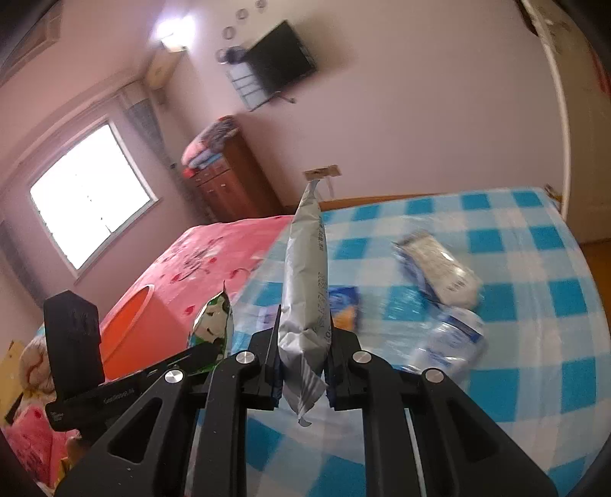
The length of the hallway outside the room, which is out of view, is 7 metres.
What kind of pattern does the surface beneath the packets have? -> The packets are on a surface with a blue and white checked pattern.
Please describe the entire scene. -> A black gripper holds a long, silvery-white packet upright above a blue and white checked surface on which several other packages lie. Behind it are a bed with a pink cover, a bright window and a brown wooden cabinet with folded fabric on top. A dark screen is mounted on the pale wall, and an orange container is visible at the left.
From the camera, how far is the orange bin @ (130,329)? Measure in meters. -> 0.26m
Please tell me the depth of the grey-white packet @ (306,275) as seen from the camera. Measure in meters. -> 0.10m
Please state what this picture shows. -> The picture shows a black gripper holding a long, silvery-white packet above a checked surface in a room.
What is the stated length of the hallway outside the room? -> The stated length of the hallway is 7 metres.
